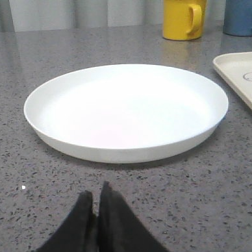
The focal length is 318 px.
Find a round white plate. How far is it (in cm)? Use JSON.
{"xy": [126, 110], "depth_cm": 31.8}
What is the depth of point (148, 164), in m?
0.24
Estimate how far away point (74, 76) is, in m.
0.37
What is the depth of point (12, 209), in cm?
20.4
